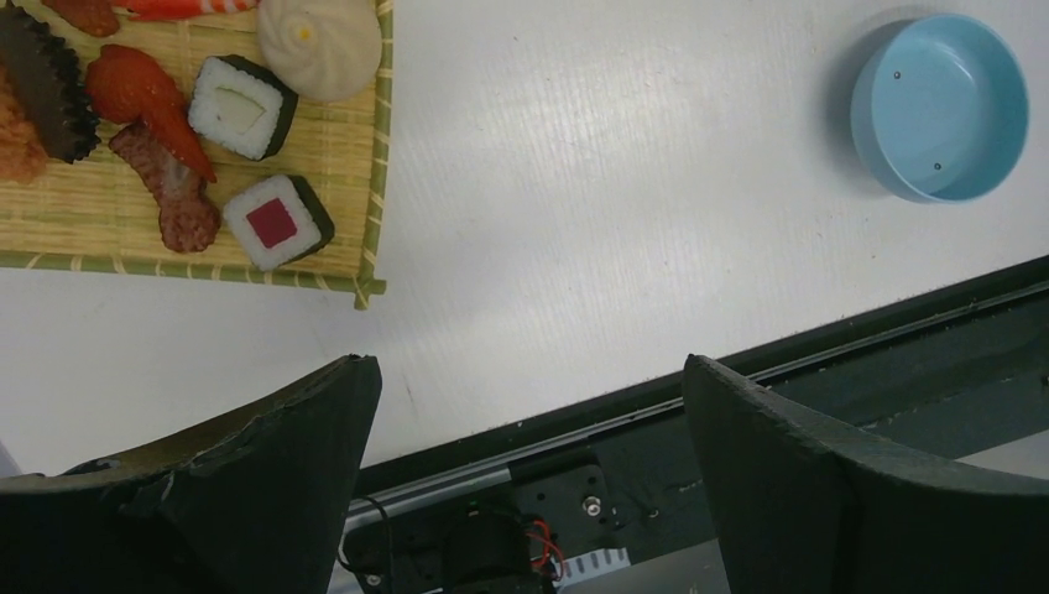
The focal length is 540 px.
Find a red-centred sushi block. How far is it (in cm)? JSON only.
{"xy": [275, 215], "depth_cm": 28.0}
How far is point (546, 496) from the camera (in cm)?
40.3
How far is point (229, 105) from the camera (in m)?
0.262
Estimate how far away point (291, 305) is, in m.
0.330
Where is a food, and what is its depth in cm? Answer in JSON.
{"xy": [318, 34], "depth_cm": 24.9}
